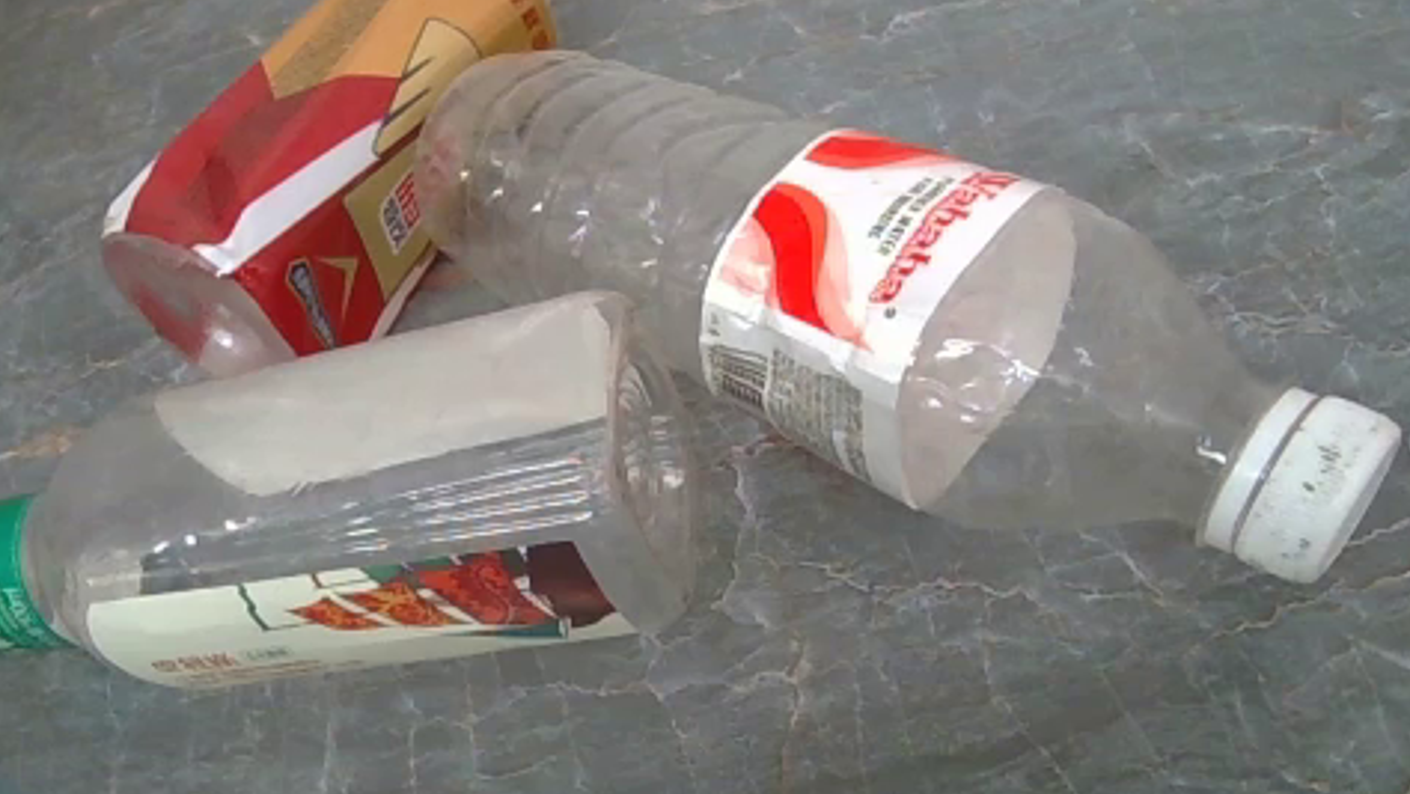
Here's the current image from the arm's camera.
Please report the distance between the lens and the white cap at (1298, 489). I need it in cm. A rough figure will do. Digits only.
19
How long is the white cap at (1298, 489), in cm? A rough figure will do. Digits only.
3
